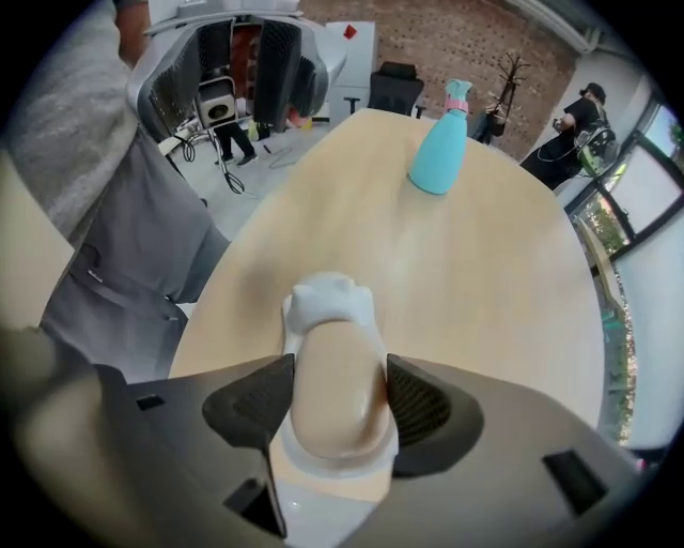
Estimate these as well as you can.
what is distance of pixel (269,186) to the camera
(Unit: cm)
about 148.9 cm

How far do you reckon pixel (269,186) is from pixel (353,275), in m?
about 1.755 m

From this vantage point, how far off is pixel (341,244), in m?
about 0.213 m

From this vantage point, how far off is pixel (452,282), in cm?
about 19.1 cm

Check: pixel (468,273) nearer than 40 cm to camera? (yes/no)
yes

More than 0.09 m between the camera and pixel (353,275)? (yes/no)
yes

